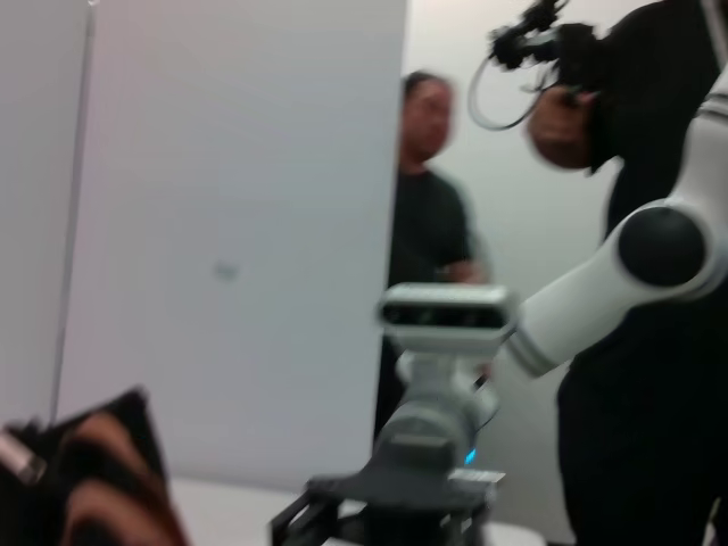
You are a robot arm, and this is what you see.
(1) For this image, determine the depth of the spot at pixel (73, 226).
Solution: 84.0 cm
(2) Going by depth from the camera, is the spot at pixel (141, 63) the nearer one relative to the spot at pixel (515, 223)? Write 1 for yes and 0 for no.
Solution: 1
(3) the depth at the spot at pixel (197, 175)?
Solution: 83.7 cm
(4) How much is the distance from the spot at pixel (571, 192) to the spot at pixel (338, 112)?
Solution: 127.8 cm
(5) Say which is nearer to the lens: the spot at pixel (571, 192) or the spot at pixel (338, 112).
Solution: The spot at pixel (338, 112)
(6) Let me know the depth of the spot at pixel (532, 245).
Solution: 195.0 cm
